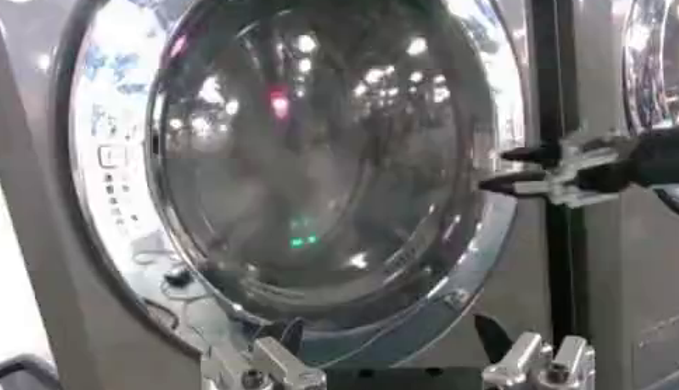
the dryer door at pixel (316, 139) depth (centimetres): 58.1
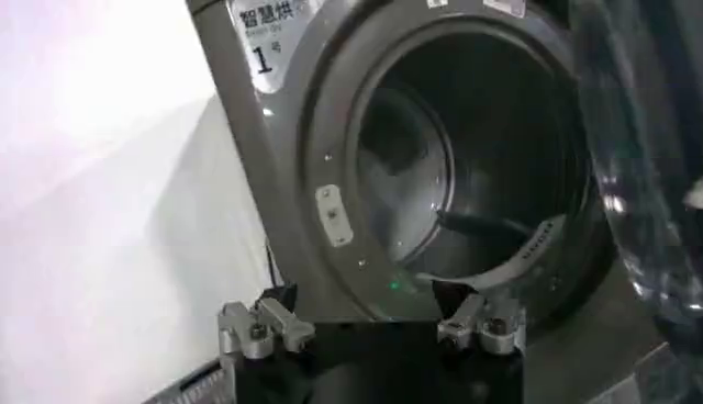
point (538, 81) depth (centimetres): 56.6
